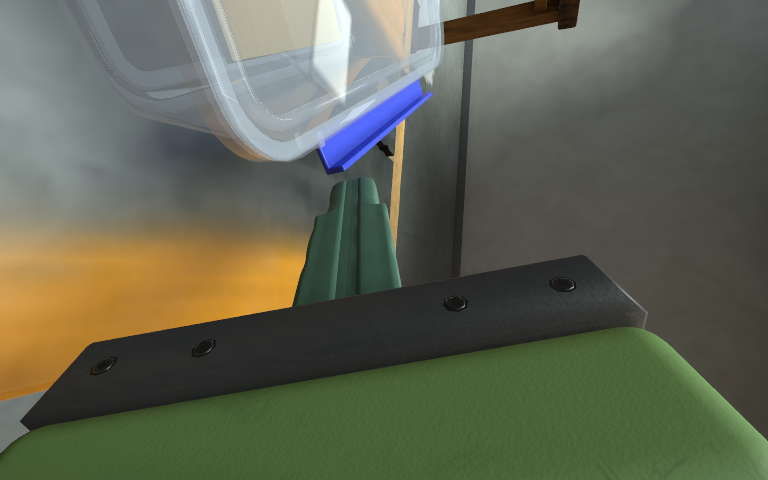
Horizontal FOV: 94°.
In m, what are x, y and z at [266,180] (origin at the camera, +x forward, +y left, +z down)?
(0.220, 0.072, -0.036)

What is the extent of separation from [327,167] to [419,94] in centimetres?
14.3

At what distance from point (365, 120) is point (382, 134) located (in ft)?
0.039

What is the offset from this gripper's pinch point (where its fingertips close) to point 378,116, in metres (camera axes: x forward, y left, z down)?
(0.019, -0.011, -0.050)

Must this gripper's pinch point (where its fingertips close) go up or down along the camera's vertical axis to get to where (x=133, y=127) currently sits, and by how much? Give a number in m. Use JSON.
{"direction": "up", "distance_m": 0.026}

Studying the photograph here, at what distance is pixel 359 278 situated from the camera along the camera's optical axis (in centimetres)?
10.1

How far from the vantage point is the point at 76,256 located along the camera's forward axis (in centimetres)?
13.1

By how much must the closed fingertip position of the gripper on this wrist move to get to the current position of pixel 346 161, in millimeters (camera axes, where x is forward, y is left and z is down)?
(-27, 3, -15)

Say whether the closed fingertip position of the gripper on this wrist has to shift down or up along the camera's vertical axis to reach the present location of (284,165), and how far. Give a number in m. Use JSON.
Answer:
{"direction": "up", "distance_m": 0.029}

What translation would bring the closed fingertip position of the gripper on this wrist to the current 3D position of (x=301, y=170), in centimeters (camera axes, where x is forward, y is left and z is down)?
(6.7, 4.4, -2.9)

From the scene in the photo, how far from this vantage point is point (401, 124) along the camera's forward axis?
127.8 centimetres

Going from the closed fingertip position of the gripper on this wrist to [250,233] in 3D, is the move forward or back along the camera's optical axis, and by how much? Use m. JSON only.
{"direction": "forward", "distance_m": 0.025}

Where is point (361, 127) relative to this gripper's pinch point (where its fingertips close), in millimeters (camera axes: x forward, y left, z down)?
(1, -2, -38)

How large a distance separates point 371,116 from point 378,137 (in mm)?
19

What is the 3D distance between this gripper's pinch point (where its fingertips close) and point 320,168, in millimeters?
101

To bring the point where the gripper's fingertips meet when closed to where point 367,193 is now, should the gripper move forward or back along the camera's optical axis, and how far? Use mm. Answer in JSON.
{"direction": "back", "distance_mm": 26}

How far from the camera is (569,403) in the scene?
0.047m

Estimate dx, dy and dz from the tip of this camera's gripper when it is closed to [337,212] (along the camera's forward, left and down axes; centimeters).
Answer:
(-4.1, 0.5, 0.9)

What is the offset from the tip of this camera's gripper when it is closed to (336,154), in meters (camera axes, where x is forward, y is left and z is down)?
(-0.022, 0.008, -0.019)

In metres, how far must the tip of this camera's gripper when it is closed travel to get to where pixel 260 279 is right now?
0.083
